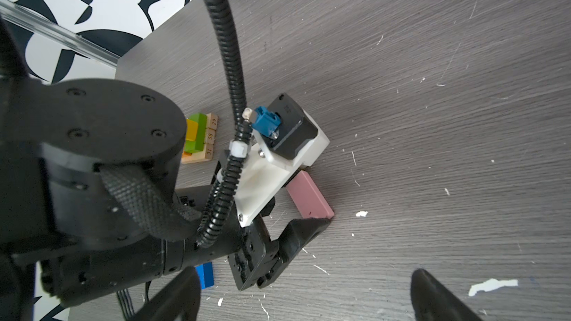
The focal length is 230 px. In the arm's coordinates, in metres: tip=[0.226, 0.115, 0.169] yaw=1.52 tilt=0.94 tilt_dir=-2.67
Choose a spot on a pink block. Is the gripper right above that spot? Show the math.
Pink block: at (313, 206)
Going straight down, the gripper lands at: (397, 247)
Gap right in the picture: about -0.079 m
Gap up in the picture: about 0.037 m
Picture right, in the arm's axes = (cos(yaw), sin(yaw)) = (cos(1.52), sin(1.52)) = (0.051, 0.999)
Picture up, in the arm's axes = (-sin(yaw), cos(yaw)) = (-0.999, 0.051)
Move = gap right * picture right + gap up * picture up = -0.079 * (0.051, 0.999) + 0.037 * (-0.999, 0.051) = (-0.041, -0.077) m
Target = tip + move = (0.226, 0.115) + (-0.041, -0.077) = (0.185, 0.038) m
Distance to move = sqrt((-0.041)^2 + (-0.077)^2) = 0.087 m
Lined up (within 0.02 m)? 0.087 >= 0.02, so no
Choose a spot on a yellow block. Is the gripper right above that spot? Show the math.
Yellow block: at (192, 125)
Going straight down, the gripper lands at: (397, 247)
Gap right in the picture: about -0.278 m
Gap up in the picture: about 0.159 m
Picture right, in the arm's axes = (cos(yaw), sin(yaw)) = (cos(1.52), sin(1.52)) = (0.051, 0.999)
Picture up, in the arm's axes = (-sin(yaw), cos(yaw)) = (-0.999, 0.051)
Move = gap right * picture right + gap up * picture up = -0.278 * (0.051, 0.999) + 0.159 * (-0.999, 0.051) = (-0.173, -0.270) m
Target = tip + move = (0.226, 0.115) + (-0.173, -0.270) = (0.053, -0.155) m
Distance to move = sqrt((-0.173)^2 + (-0.270)^2) = 0.321 m
Lined up (within 0.02 m)? 0.321 >= 0.02, so no
